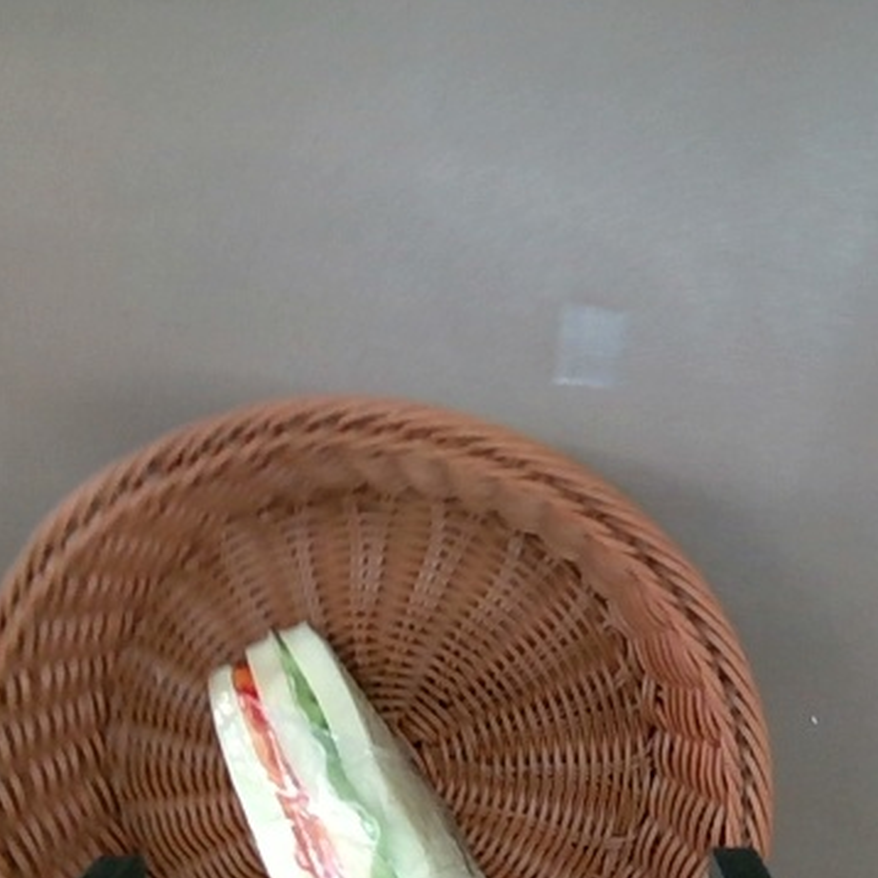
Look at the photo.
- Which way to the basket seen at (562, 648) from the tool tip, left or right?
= right
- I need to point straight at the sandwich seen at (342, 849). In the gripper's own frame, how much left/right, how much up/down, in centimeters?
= 3.6 to the left, then 7.9 down
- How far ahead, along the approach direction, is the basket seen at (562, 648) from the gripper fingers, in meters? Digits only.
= 0.207
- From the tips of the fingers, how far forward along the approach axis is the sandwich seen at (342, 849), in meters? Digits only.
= 0.133
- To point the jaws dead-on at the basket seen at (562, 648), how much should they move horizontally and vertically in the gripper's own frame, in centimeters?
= 4.1 to the right, then 3.4 down
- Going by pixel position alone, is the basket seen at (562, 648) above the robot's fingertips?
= yes
